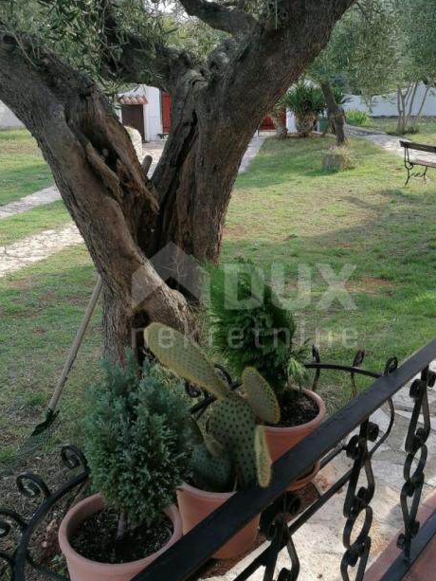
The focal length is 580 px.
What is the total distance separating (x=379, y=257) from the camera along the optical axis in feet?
25.8

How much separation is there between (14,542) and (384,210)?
8808mm

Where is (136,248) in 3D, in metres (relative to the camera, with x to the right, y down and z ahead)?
(-0.44, -0.22, 3.12)

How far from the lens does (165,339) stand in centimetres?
202

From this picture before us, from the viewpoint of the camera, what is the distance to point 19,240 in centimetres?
937

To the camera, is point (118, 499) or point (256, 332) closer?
point (118, 499)

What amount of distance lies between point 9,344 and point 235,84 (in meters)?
3.66

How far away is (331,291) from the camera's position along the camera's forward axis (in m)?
6.76

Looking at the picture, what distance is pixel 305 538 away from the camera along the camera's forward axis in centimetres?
254

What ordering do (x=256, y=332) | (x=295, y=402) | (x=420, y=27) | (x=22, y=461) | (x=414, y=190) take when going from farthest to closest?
(x=414, y=190)
(x=420, y=27)
(x=22, y=461)
(x=295, y=402)
(x=256, y=332)

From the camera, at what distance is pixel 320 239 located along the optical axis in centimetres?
892

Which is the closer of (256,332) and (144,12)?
(256,332)

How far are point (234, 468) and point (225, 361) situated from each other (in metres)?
0.47

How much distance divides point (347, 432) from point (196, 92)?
258cm

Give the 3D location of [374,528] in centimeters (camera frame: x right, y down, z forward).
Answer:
(71, 108, 258)

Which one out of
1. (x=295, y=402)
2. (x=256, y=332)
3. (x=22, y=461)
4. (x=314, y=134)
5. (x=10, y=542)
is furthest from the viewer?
(x=314, y=134)

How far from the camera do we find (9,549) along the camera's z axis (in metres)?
3.12

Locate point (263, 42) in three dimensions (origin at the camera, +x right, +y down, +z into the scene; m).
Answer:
(0.23, -1.24, 2.89)

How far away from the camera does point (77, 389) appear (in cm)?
455

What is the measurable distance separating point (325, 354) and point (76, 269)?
4217 mm

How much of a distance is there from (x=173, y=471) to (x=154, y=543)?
0.37 m

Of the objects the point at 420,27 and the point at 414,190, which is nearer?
the point at 420,27

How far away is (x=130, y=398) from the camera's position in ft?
6.02
